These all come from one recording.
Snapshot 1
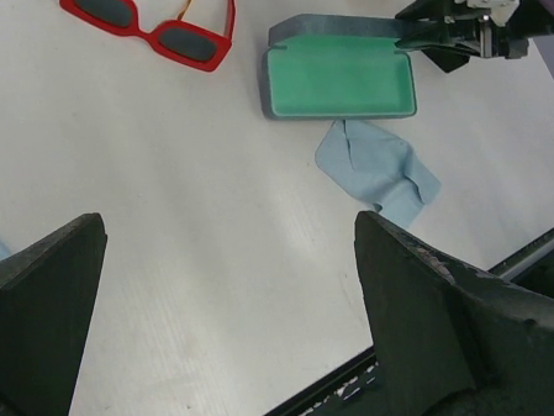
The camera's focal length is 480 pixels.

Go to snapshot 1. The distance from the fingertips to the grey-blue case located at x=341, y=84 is 34.9 cm.
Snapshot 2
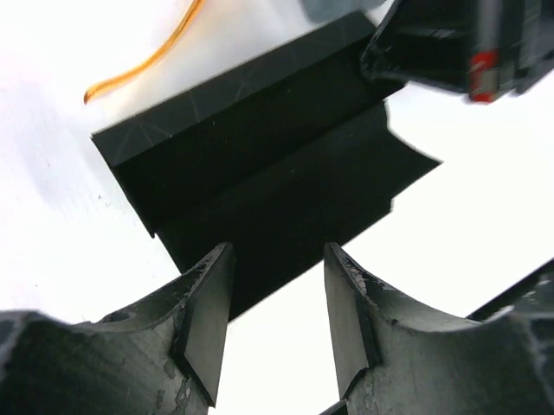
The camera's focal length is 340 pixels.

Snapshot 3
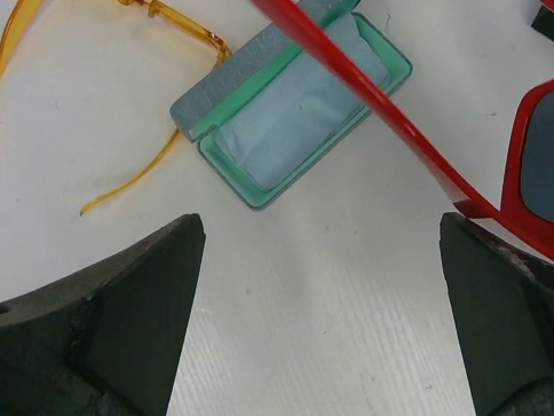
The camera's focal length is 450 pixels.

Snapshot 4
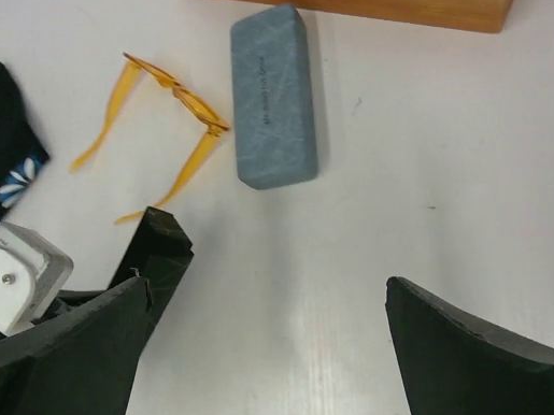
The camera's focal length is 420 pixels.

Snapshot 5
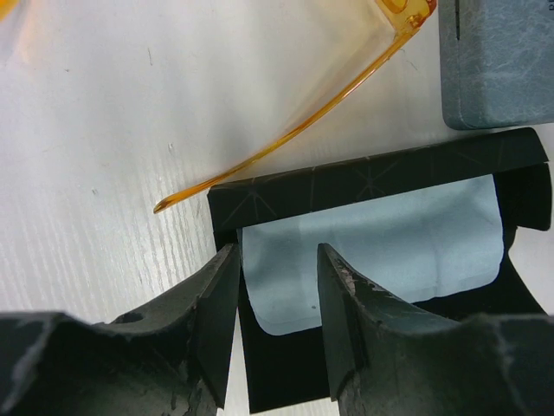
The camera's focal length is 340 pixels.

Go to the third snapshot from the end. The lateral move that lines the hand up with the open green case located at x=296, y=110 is 1.8 cm left.
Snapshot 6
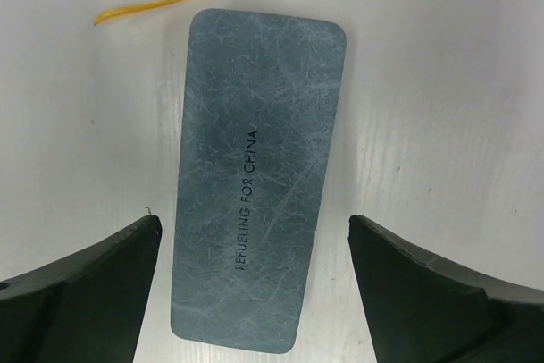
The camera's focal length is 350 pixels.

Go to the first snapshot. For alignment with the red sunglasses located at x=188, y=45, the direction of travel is left.
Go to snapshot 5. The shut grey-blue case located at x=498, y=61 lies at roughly 14.7 cm from the camera.
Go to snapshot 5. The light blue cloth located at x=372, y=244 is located 5.6 cm from the end effector's fingertips.
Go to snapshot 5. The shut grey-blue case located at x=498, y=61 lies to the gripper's right.
